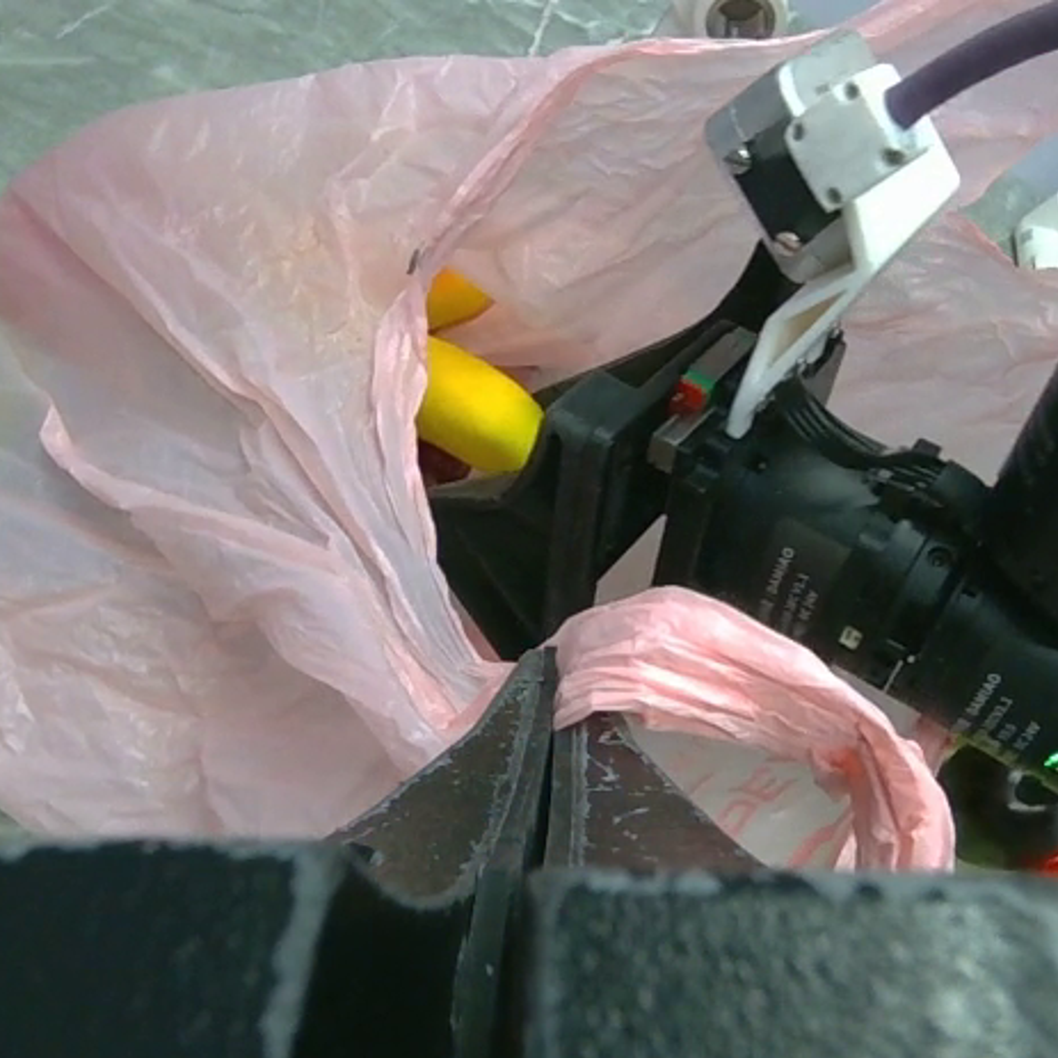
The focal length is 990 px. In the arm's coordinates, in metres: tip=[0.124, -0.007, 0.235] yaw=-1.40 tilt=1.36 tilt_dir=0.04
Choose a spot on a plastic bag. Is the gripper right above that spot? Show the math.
Plastic bag: pixel (213, 458)
Going straight down, the gripper lands at: (567, 670)
Error right in the picture ≈ -0.043 m
Error up in the picture ≈ 0.071 m
Picture right, in the arm's axes = (cos(yaw), sin(yaw)) = (cos(-1.40), sin(-1.40)) = (0.170, -0.985)
Picture up, in the arm's axes = (-sin(yaw), cos(yaw)) = (0.985, 0.170)
Move = error right × picture right + error up × picture up = -0.043 × (0.170, -0.985) + 0.071 × (0.985, 0.170) = (0.063, 0.054) m
Target = tip + move = (0.124, -0.007) + (0.063, 0.054) = (0.187, 0.047) m
Distance to move = √(0.063² + 0.054²) = 0.083 m
Lined up (within 0.02 m)? 0.083 ≥ 0.02, so no
